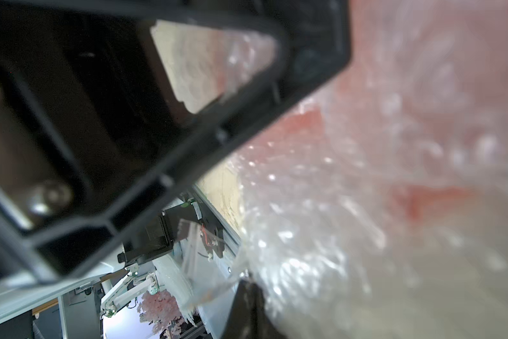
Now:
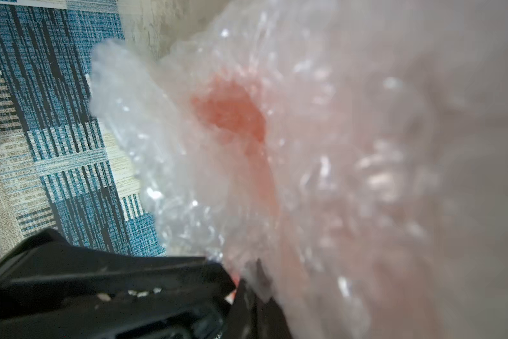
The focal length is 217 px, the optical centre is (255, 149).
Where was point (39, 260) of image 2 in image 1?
moved
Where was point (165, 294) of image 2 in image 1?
moved
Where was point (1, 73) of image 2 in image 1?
out of view
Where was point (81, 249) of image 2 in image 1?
moved
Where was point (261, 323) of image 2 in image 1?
on the gripper
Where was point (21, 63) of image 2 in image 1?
out of view
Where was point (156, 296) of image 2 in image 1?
moved
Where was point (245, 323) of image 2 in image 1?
on the gripper
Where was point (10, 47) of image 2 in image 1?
out of view
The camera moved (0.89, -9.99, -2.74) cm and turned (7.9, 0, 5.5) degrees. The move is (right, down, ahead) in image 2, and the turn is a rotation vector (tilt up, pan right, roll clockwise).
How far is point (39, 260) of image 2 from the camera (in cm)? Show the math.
Match in image 1: it moved, so can't triangulate
Depth by eye ≈ 8.8 cm
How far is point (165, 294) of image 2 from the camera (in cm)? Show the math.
Match in image 1: it moved, so can't triangulate
Depth by eye ≈ 7.7 cm
